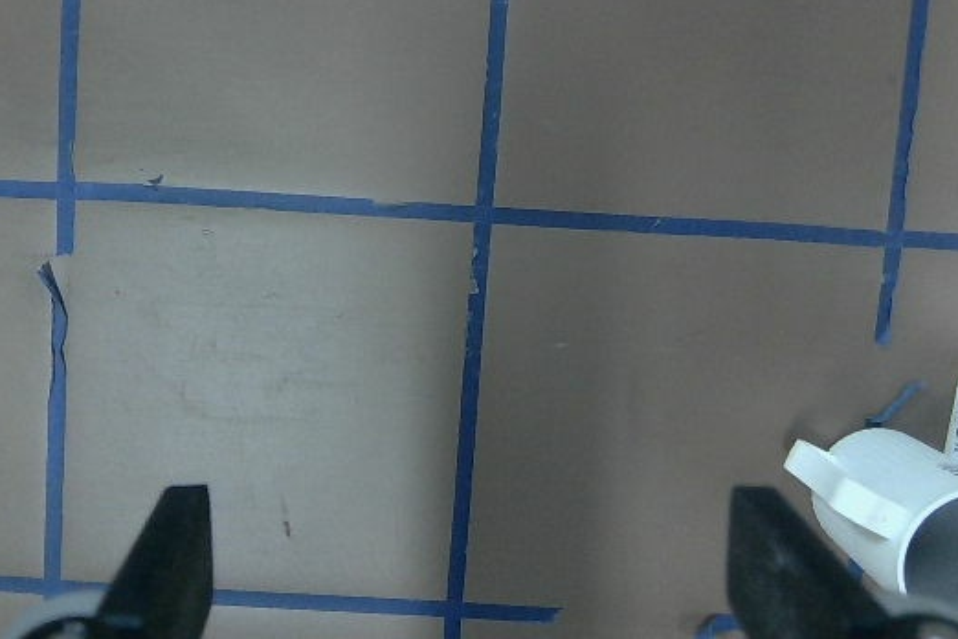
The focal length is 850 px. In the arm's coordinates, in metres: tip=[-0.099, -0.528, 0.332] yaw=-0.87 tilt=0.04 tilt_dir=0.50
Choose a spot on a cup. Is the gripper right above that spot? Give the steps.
Cup: at (896, 502)
Where the gripper would land: (415, 260)
Error right in the picture ~ 0.238 m
Error up in the picture ~ -0.115 m
Picture right, in the arm's axes = (cos(yaw), sin(yaw)) = (cos(-0.87), sin(-0.87)) = (0.645, -0.764)
Picture up, in the arm's axes = (-sin(yaw), cos(yaw)) = (0.764, 0.645)
Move = error right * picture right + error up * picture up = 0.238 * (0.645, -0.764) + (-0.115) * (0.764, 0.645) = (0.066, -0.256) m
New position = tip + move = (-0.099, -0.528) + (0.066, -0.256) = (-0.033, -0.784) m
Distance to move = sqrt(0.066**2 + (-0.256)**2) = 0.264 m
Lined up (within 0.02 m)? 0.264 >= 0.02, so no
